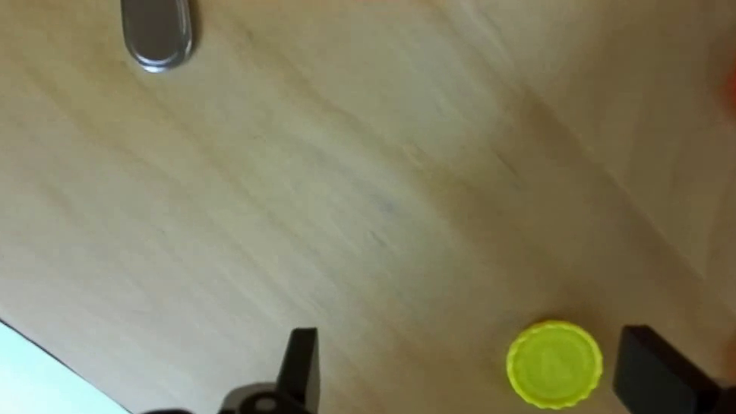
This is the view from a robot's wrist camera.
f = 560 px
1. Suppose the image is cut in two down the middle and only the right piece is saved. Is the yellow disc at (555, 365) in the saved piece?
Yes
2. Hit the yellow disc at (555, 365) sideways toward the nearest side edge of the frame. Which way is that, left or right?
Right
